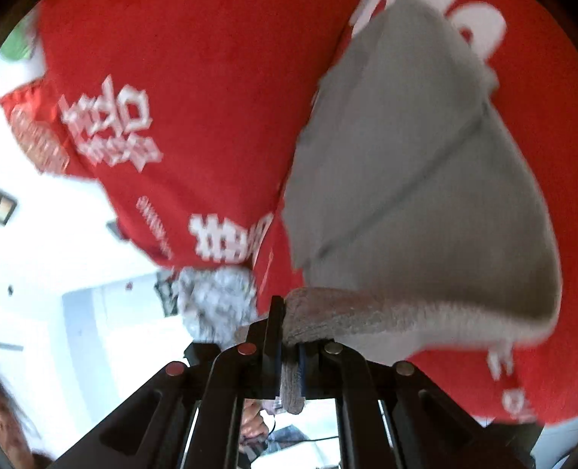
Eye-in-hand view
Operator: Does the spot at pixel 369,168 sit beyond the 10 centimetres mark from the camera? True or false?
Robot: true
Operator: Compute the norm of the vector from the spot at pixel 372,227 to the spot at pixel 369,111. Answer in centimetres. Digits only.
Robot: 14.4
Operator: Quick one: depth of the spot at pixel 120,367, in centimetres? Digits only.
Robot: 212.0
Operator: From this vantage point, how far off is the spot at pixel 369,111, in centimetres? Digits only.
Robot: 24.3
